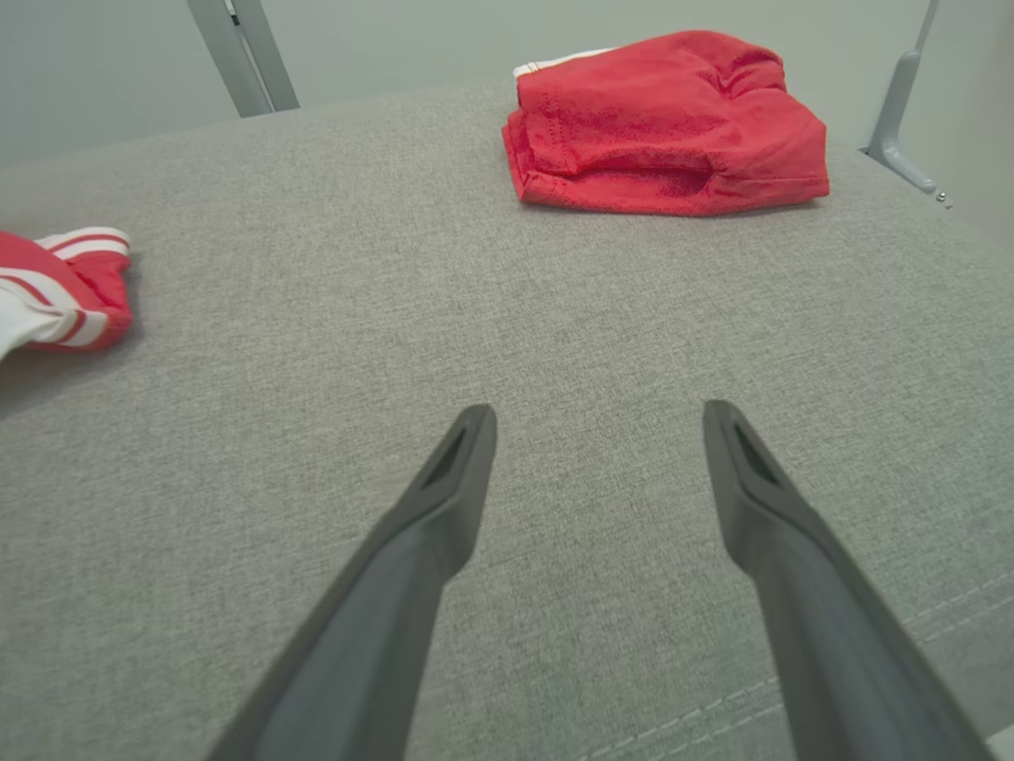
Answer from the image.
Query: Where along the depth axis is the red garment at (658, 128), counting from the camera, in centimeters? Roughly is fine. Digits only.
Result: 26
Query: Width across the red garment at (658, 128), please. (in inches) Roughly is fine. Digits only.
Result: 6
